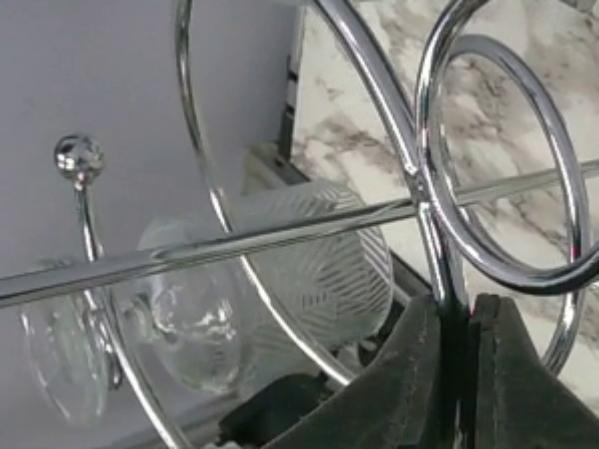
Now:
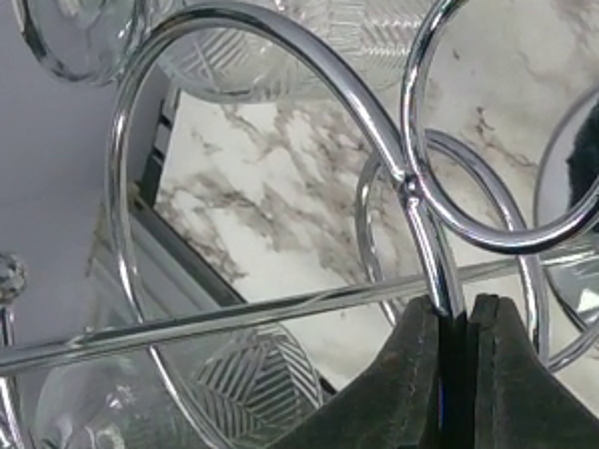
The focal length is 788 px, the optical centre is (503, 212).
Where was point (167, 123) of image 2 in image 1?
[294, 77]
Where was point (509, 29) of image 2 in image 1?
out of view
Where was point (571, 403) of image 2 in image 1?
on the gripper
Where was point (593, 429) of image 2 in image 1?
on the gripper
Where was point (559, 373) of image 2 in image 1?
out of view
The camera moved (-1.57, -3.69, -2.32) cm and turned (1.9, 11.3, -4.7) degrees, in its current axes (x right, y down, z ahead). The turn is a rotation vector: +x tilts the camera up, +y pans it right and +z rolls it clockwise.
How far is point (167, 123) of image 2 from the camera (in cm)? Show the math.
In image 1: (294, 77)
Lens distortion: small
Without the rotation = (294, 77) rotated by (-1.9, -11.3, 4.7) degrees = (130, 70)
Parallax in y = 70 - 123 = -53 px
Pixels from centre = 70 - 212 = -142 px
Depth = (focal length * move down - pixels from centre * move ahead) / parallax = (788 * (-3.69) - (-142) * (-2.32)) / (-53) = (-2907.72 - 329.44) / (-53) = -3237.16 / (-53) = 61.1 cm
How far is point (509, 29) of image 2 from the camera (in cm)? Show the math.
In image 1: out of view, so can't triangulate
Depth ~ 40.3 cm
